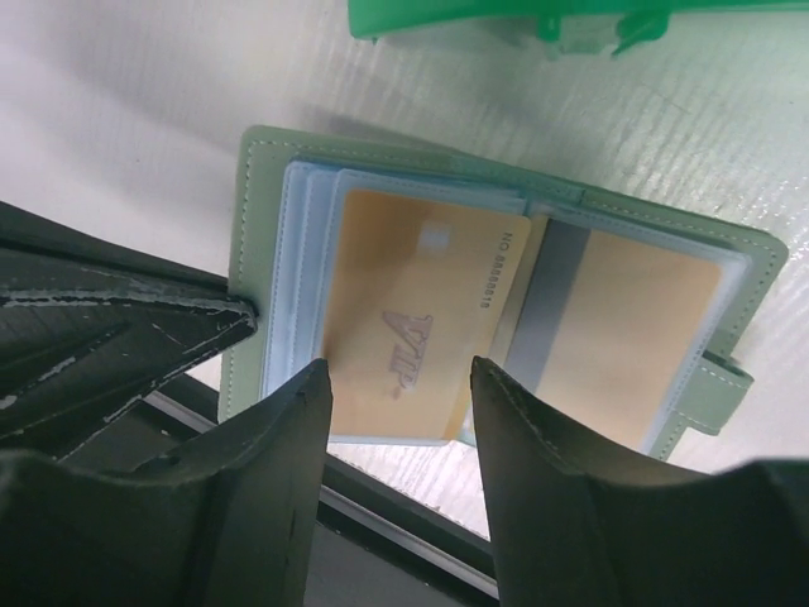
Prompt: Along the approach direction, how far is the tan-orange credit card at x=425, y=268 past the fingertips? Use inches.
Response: About 0.7 inches.

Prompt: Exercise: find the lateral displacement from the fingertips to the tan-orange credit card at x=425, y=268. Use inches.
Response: 0.3 inches right.

